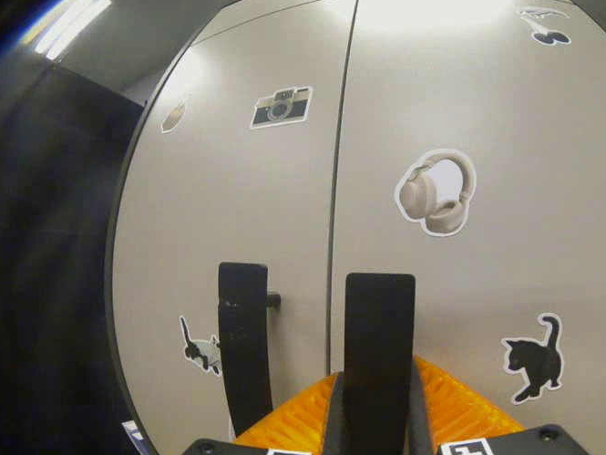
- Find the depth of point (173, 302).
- About 211 mm from the camera.
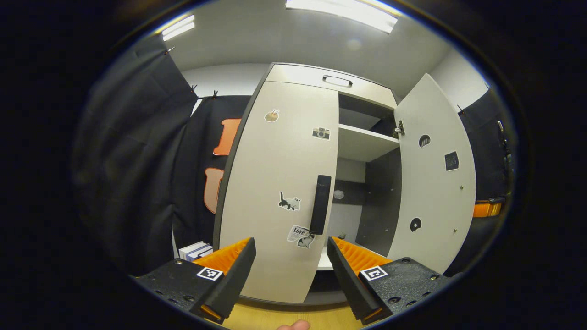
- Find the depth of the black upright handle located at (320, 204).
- About 296 mm from the camera.
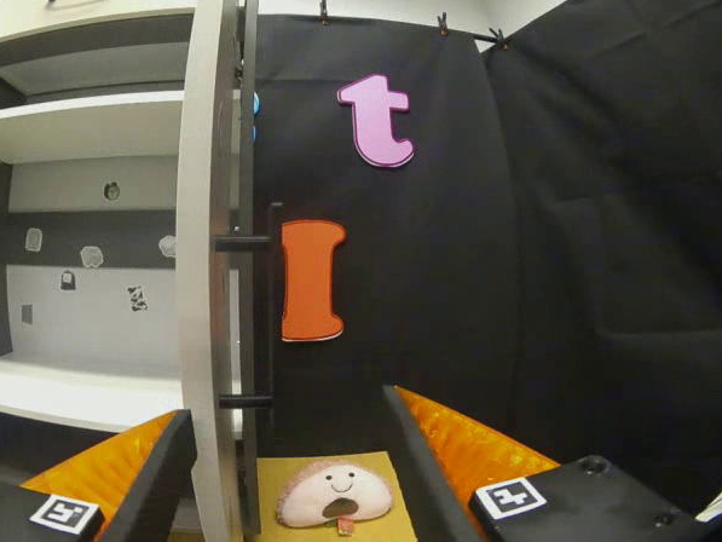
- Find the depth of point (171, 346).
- About 531 mm from the camera.
